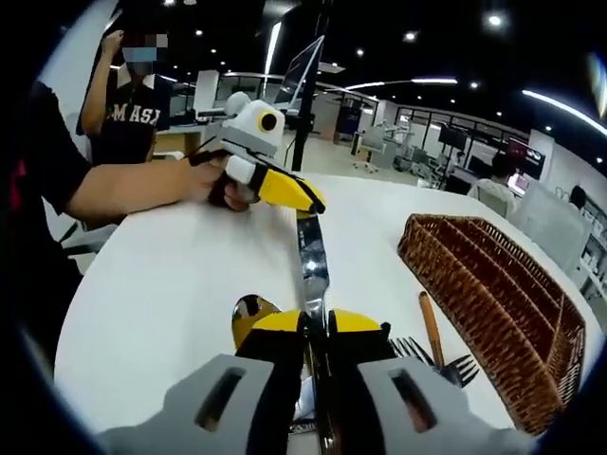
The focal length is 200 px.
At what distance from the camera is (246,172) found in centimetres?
18.5

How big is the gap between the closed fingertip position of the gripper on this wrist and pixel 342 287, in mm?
64

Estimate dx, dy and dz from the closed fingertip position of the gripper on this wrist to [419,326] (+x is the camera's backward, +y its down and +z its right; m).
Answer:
(-0.024, 0.046, 0.090)

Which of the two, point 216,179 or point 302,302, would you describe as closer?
point 302,302

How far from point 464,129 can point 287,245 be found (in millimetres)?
5817

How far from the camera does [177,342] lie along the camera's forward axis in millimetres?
99

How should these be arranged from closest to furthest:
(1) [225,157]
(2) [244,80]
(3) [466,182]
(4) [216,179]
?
(1) [225,157] < (4) [216,179] < (3) [466,182] < (2) [244,80]

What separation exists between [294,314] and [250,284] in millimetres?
83

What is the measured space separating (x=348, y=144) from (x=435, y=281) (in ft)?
18.641

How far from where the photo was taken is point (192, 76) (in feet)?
12.219

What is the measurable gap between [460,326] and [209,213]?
33.7cm

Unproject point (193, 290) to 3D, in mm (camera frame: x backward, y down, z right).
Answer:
(-145, 62, -106)

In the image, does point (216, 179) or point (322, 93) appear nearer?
point (216, 179)

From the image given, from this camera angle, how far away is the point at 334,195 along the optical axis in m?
0.395

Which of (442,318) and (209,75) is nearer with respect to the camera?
(442,318)

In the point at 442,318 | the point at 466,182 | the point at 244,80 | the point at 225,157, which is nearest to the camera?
the point at 442,318

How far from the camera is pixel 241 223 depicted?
0.253 m

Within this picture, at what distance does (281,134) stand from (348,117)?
5872 millimetres

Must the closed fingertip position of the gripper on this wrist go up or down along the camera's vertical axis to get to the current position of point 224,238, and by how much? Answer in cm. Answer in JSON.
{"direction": "up", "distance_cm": 3.4}

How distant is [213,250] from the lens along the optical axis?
0.643 ft

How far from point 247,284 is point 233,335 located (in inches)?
2.11

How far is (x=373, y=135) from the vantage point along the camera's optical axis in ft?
13.367

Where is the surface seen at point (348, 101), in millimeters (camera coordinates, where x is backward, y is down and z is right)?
(-5154, -3515, 1041)

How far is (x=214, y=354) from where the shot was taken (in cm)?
10.2

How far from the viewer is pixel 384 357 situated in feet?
0.198

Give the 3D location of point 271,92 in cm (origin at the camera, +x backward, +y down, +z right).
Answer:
(-481.2, -366.0, -119.5)

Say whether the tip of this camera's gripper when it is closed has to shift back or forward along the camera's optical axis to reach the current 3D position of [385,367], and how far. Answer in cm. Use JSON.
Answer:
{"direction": "back", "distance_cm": 7.5}
